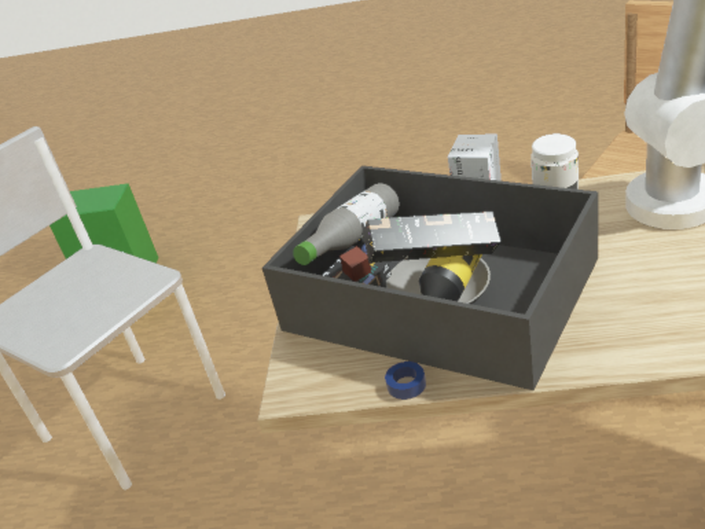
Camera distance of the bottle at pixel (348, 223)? 117.7 cm.
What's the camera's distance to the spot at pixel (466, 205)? 125.7 cm.
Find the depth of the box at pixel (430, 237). 106.8 cm.
